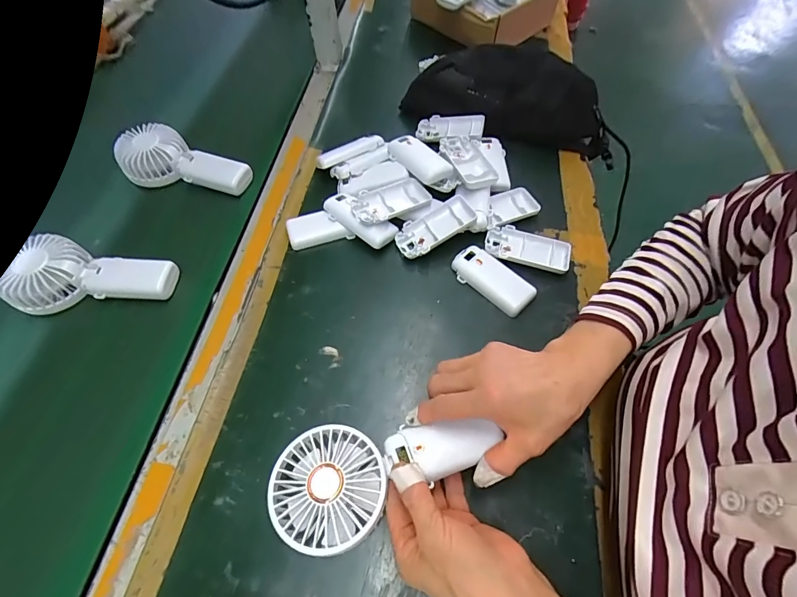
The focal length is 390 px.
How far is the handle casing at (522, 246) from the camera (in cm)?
44.9
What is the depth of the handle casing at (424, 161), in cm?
49.4
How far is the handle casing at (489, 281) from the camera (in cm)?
43.1
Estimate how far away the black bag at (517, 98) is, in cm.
54.6
